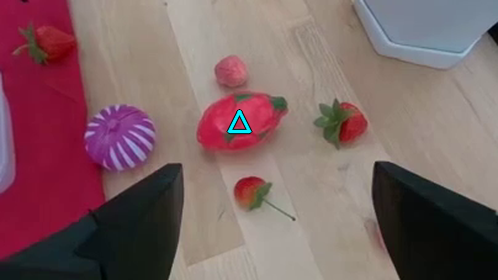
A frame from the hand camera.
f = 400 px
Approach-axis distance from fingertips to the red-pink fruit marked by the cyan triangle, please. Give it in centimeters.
19.5
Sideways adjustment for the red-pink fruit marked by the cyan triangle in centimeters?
1.0 left
